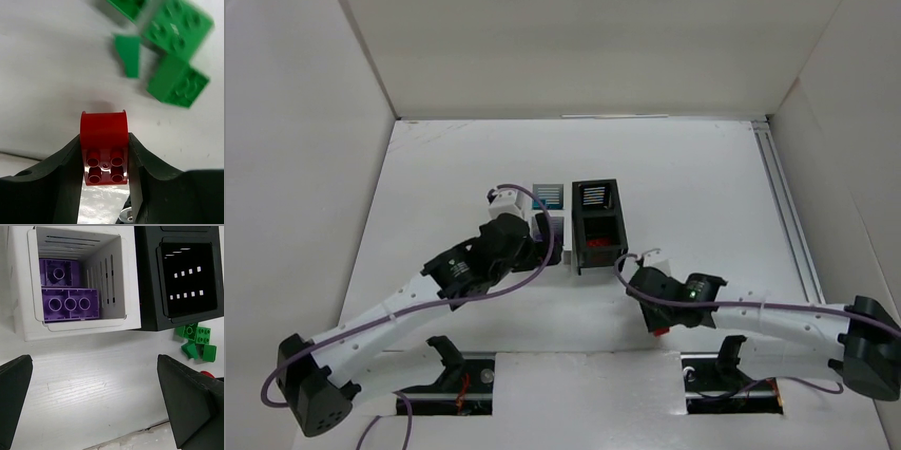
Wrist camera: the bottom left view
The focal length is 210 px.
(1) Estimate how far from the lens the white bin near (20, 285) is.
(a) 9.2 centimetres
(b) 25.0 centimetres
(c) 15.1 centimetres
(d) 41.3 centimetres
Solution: c
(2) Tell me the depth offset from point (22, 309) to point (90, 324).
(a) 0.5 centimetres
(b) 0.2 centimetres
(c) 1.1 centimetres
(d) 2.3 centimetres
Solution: d
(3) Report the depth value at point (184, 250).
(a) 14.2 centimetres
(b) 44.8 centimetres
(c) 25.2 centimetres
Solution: c
